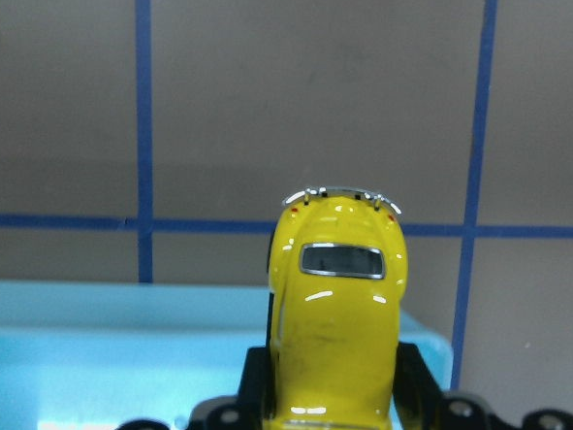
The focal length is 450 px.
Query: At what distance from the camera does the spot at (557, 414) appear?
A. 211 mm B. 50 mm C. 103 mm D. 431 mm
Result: C. 103 mm
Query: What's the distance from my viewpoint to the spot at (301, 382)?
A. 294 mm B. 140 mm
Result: B. 140 mm
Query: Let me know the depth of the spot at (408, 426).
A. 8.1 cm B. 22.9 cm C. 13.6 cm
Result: C. 13.6 cm
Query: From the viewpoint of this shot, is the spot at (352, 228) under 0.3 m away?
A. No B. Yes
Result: B. Yes
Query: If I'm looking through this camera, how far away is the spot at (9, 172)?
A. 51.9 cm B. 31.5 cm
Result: B. 31.5 cm
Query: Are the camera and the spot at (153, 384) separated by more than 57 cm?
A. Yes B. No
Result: B. No
